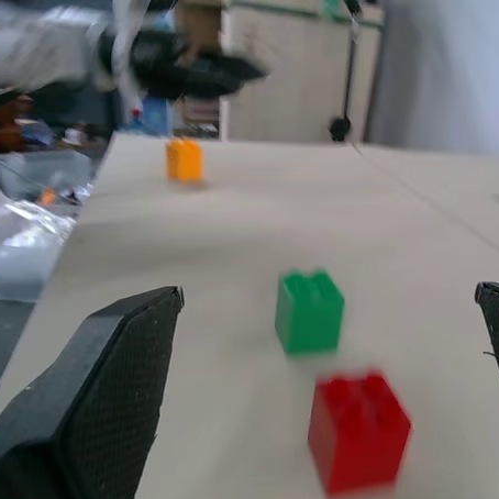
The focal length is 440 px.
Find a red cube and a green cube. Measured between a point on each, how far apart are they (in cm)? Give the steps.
Red cube: pixel (357, 433), depth ≈ 16.1 cm
Green cube: pixel (309, 312), depth ≈ 24.2 cm
Offset in the image plane ≈ 4.0 cm
Depth offset = 24.2 − 16.1 = 8.1 cm
Total distance = √(offset in the image plane² + depth offset²) = √(4.0² + 8.1²) = 9.0 cm
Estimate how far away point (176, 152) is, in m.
0.503
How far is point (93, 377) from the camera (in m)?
0.062
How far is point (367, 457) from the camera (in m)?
0.169
